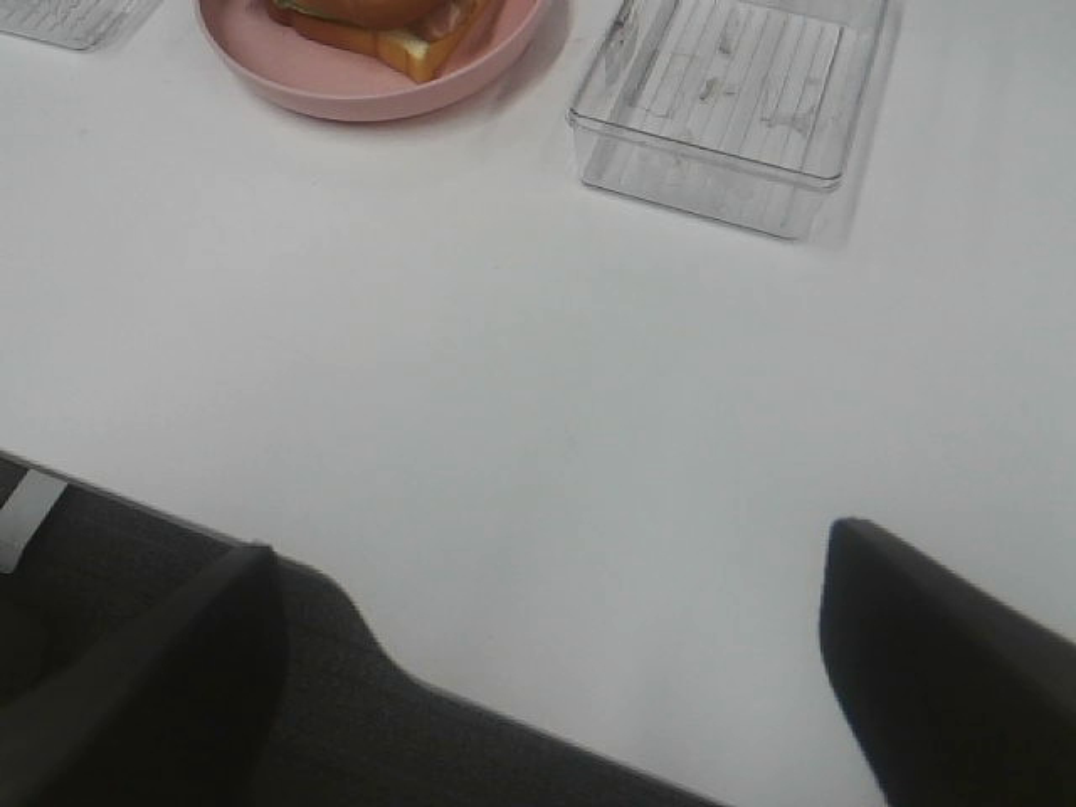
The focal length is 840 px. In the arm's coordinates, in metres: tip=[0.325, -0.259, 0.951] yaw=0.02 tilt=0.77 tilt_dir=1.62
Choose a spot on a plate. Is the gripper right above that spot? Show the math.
Plate: pixel (315, 79)
Where the gripper would land: (540, 684)
Error right in the picture ≈ -0.126 m
Error up in the picture ≈ 0.325 m
Picture right, in the arm's axes = (cos(yaw), sin(yaw)) = (cos(0.02), sin(0.02)) = (1.000, 0.020)
Picture up, in the arm's axes = (-sin(yaw), cos(yaw)) = (-0.020, 1.000)
Move = error right * picture right + error up * picture up = -0.126 * (1.000, 0.020) + 0.325 * (-0.020, 1.000) = (-0.133, 0.322) m
Target = tip + move = (0.325, -0.259) + (-0.133, 0.322) = (0.192, 0.063) m
Distance to move = sqrt((-0.133)^2 + 0.322^2) = 0.348 m
Lined up (within 0.02 m)? 0.348 >= 0.02, so no
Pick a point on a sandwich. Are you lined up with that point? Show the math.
Sandwich: pixel (412, 34)
Where the gripper would land: (540, 684)
Error right in the picture ≈ -0.069 m
Error up in the picture ≈ 0.338 m
Picture right, in the arm's axes = (cos(yaw), sin(yaw)) = (cos(0.02), sin(0.02)) = (1.000, 0.020)
Picture up, in the arm's axes = (-sin(yaw), cos(yaw)) = (-0.020, 1.000)
Move = error right * picture right + error up * picture up = -0.069 * (1.000, 0.020) + 0.338 * (-0.020, 1.000) = (-0.076, 0.337) m
Target = tip + move = (0.325, -0.259) + (-0.076, 0.337) = (0.249, 0.078) m
Distance to move = sqrt((-0.076)^2 + 0.337^2) = 0.345 m
Lined up (within 0.02 m)? 0.345 >= 0.02, so no
